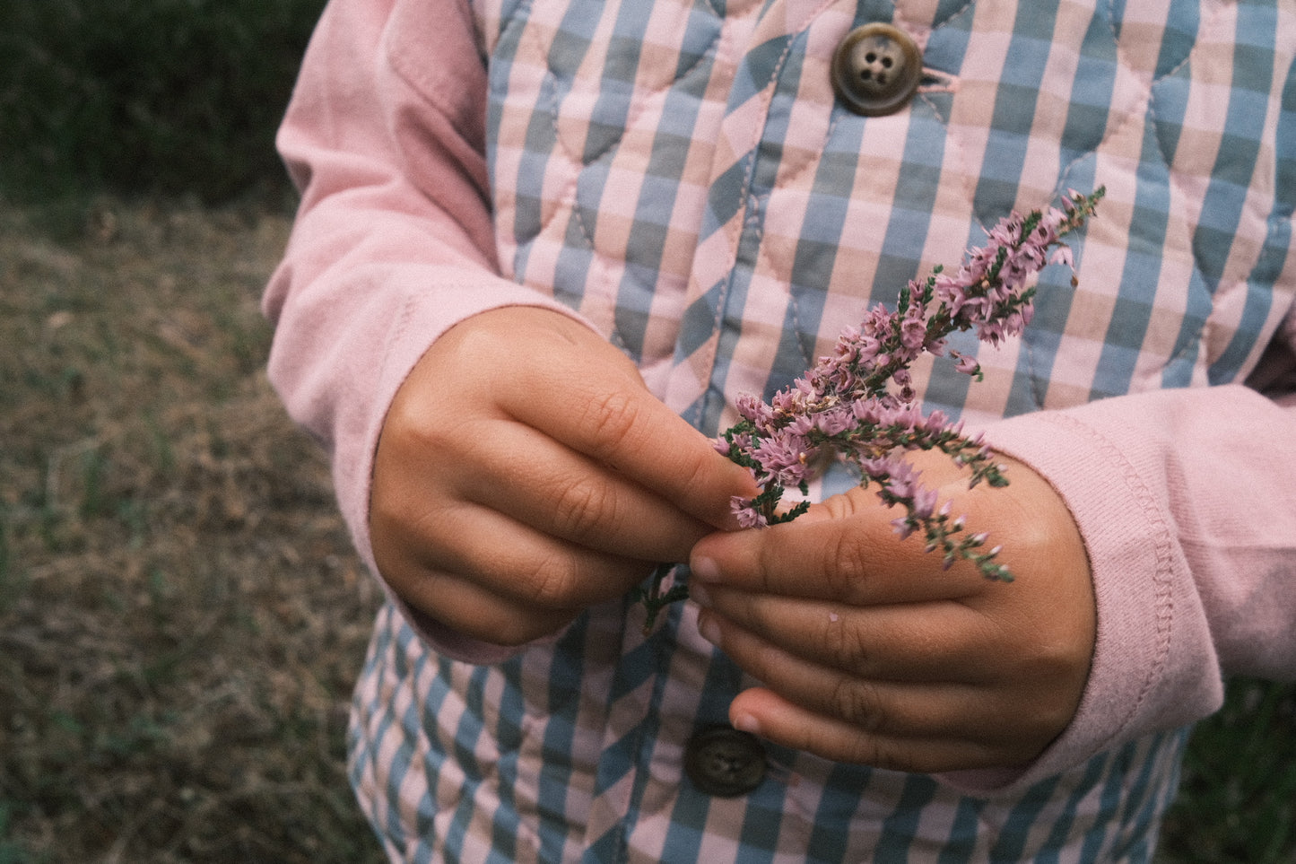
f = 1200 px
Would the brown button located at column 876, row 69 go between two walls 3 cm apart? Answer yes or no.
yes
The pink flower sprig located at column 885, row 395 length?
Looks like 9.3 cm.
Say how far the brown button located at column 876, row 69 is from the pink flower sprig located at column 885, row 395.
About 8.5 cm apart.
open gripper how much for the pink flower sprig located at column 885, row 395?
roughly 4.3 cm
